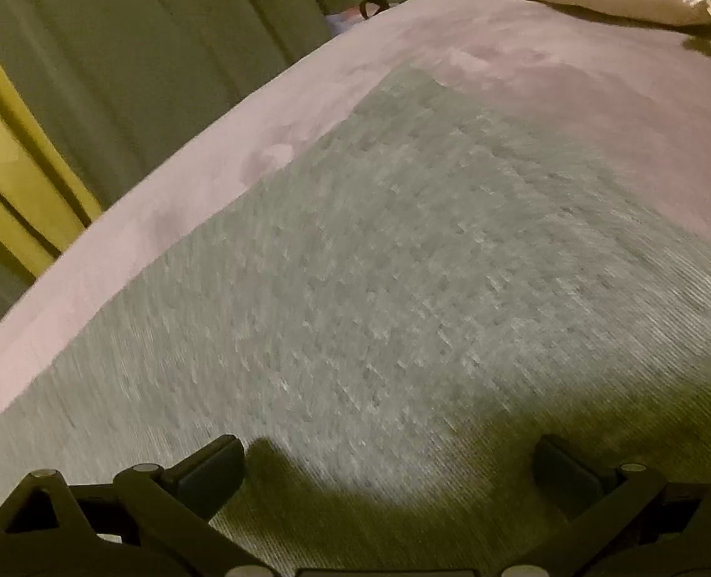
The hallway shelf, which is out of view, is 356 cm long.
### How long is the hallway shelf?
The hallway shelf is 356 cm long.

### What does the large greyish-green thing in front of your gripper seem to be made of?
It seems to be made of soft woven or knitted fabric.

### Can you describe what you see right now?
My dark gripper is over a grey-green cloth spread on a pinkish, soft-looking surface, with dark green and yellow hanging fabric at the upper left.

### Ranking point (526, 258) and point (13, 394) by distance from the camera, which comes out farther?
point (13, 394)

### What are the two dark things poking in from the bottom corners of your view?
My gripper's fingers

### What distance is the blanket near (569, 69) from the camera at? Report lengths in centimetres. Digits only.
23.9

